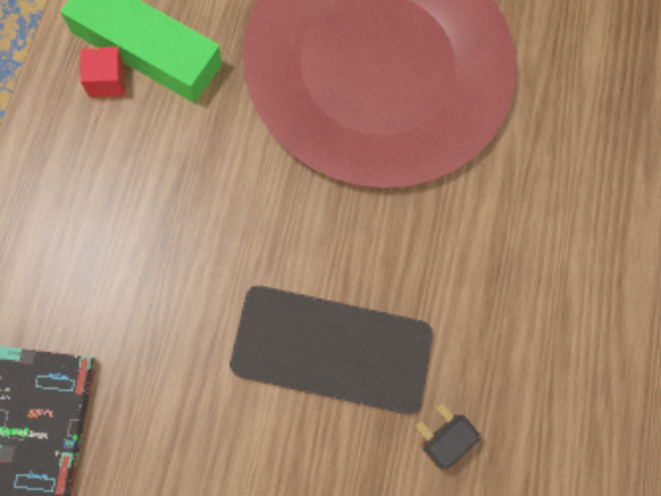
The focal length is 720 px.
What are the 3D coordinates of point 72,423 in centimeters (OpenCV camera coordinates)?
(-19.8, 13.4, 55.4)

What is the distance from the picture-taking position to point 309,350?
0.59m

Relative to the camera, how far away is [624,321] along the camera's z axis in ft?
2.06

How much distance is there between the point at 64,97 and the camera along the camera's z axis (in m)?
0.63

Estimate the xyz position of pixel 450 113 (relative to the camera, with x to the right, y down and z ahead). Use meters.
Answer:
(0.107, -0.121, 0.650)

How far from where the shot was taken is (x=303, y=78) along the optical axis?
25.57 inches

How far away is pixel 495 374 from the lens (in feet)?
2.00

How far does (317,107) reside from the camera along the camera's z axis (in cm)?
64.4

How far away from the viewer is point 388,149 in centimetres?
63.5

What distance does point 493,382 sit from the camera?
0.61 m

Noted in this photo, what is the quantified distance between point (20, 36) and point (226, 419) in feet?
3.63
